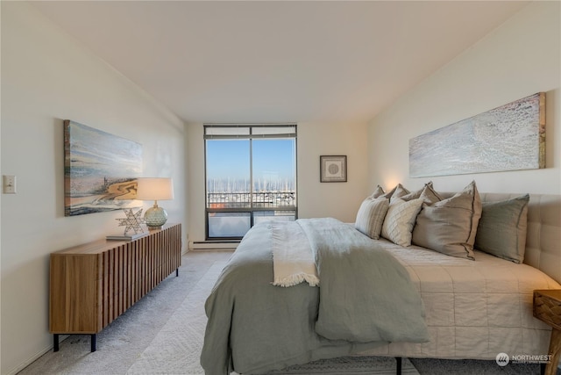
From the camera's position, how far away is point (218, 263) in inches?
152

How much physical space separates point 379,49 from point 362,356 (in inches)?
98.2

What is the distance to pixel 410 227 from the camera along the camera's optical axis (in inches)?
81.7

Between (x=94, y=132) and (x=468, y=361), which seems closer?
(x=468, y=361)

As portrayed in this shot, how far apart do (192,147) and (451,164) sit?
4.16 m

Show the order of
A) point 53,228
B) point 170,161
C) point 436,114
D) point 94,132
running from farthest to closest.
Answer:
point 170,161 → point 436,114 → point 94,132 → point 53,228

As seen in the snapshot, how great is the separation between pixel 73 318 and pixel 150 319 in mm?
616

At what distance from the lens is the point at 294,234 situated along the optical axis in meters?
2.28

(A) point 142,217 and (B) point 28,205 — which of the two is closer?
(B) point 28,205

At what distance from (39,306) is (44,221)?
1.96ft

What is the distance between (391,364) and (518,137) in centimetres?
183

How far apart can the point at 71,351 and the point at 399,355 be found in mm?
2292

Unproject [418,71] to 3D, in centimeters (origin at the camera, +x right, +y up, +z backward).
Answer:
(149, 125, -266)

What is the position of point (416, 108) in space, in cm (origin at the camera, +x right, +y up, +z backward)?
(170, 99, -307)

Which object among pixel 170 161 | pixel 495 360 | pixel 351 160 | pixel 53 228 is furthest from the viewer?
pixel 351 160

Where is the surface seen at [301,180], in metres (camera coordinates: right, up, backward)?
(0.40, 0.14, -4.77)

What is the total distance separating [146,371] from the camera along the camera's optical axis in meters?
1.61

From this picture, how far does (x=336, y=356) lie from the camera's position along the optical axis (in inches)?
55.2

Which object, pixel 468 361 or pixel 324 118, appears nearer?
pixel 468 361

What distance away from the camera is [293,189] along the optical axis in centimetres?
492

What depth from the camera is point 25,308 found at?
1655 mm

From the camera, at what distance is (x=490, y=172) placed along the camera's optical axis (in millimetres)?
2021

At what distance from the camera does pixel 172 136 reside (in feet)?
13.3
